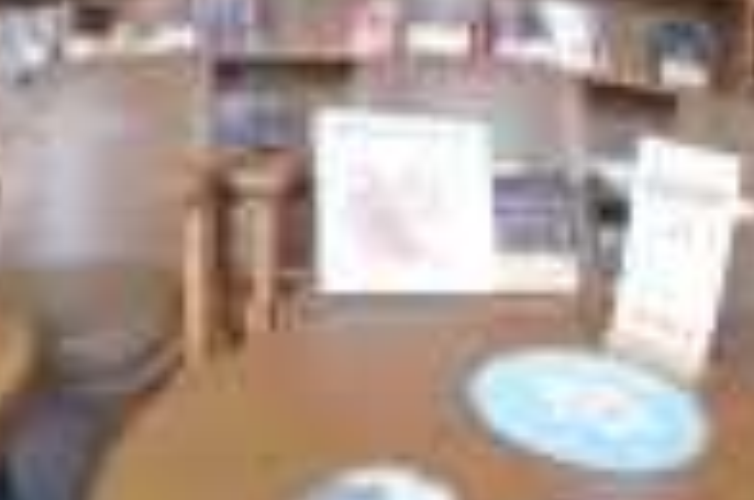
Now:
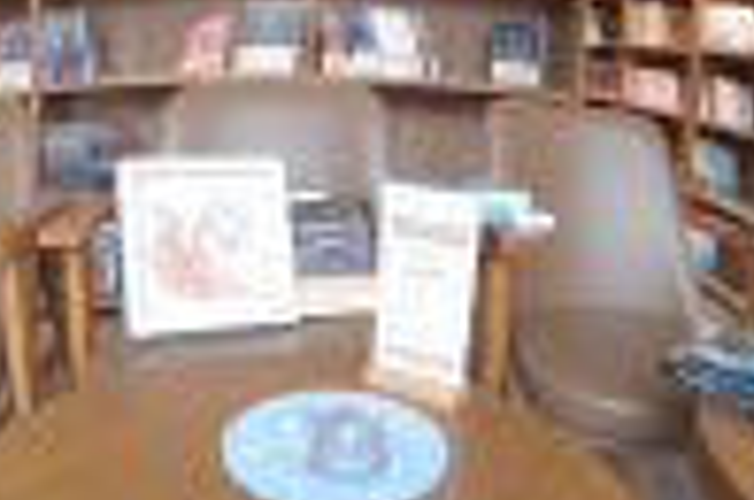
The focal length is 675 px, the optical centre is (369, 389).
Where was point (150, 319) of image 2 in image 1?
[344, 276]
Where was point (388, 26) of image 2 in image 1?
[562, 17]
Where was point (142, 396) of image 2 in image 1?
[367, 340]
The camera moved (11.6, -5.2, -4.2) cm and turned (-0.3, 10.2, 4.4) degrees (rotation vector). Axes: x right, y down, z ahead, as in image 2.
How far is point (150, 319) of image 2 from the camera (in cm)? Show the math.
In image 1: (344, 276)
Lens distortion: too large to triangulate
Estimated depth ≈ 100.9 cm
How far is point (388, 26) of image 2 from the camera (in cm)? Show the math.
In image 1: (562, 17)
Lens distortion: too large to triangulate
Estimated depth ≈ 186.2 cm
